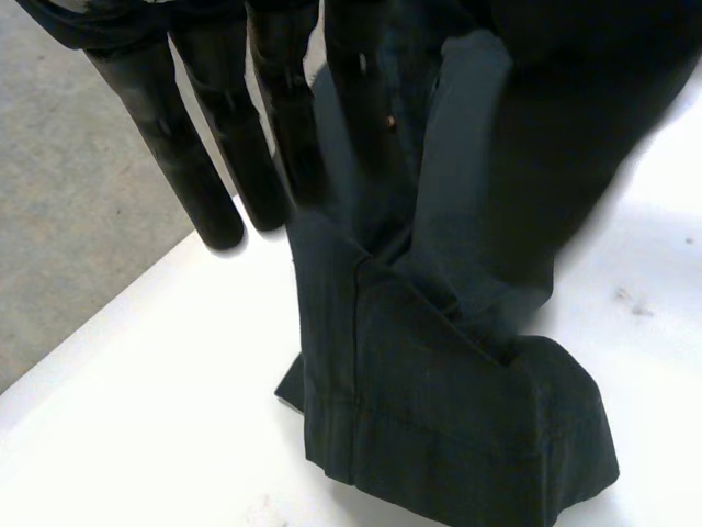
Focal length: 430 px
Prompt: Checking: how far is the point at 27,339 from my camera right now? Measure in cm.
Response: 65.6 cm

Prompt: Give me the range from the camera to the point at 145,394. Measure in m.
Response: 0.397 m

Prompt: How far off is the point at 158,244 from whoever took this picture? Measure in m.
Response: 0.731 m

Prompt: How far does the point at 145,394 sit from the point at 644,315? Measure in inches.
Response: 15.8 in

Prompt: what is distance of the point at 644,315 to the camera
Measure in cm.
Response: 24.0 cm

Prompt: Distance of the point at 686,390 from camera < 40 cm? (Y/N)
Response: Y

